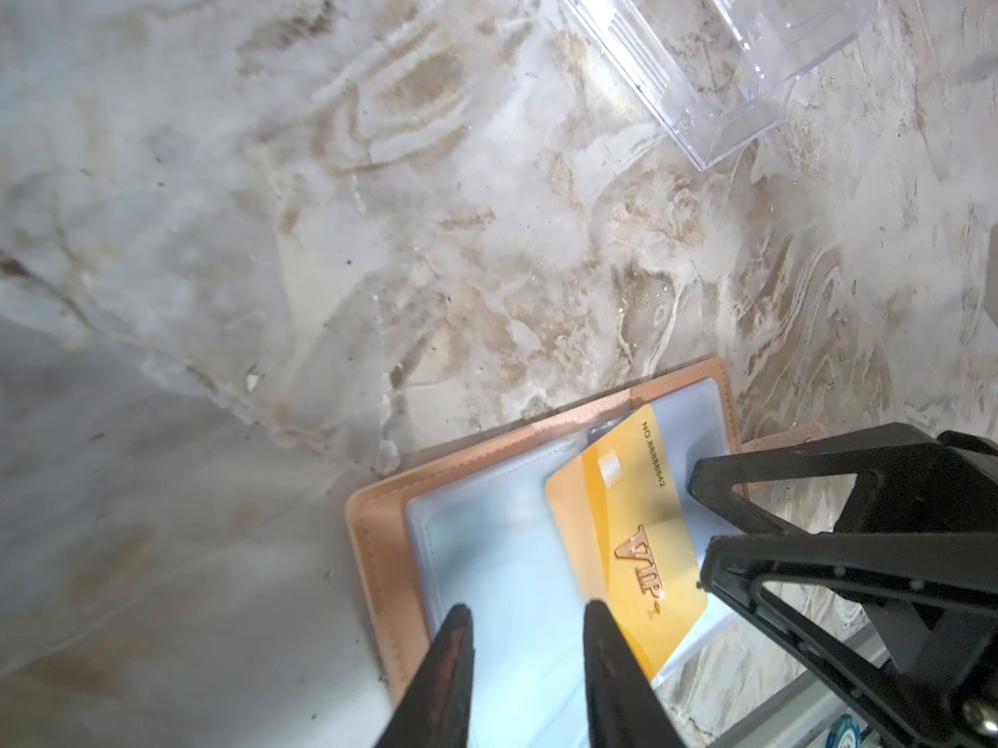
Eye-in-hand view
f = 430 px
Depth-wise, along the approach, the card holder at [382, 561] lies in front of the fingers by 21 millimeters.
From the hand's current position, the card holder at [382, 561] is to the left.
